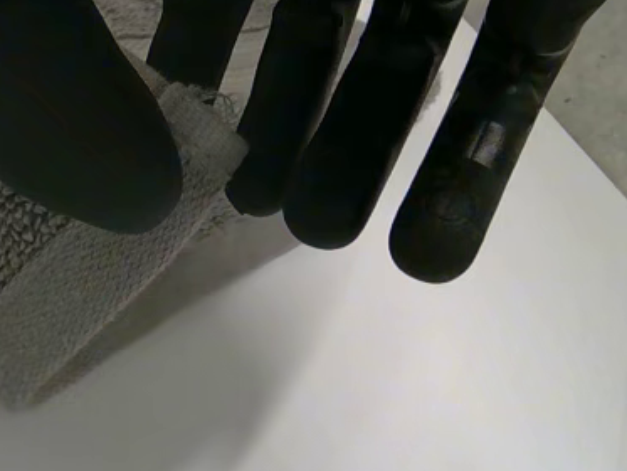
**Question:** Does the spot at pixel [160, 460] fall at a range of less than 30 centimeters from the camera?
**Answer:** yes

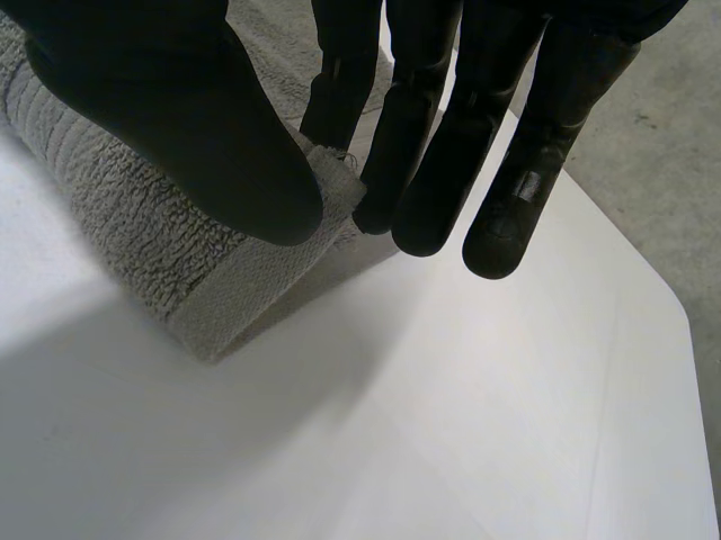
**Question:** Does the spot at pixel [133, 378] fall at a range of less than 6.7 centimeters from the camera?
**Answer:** no

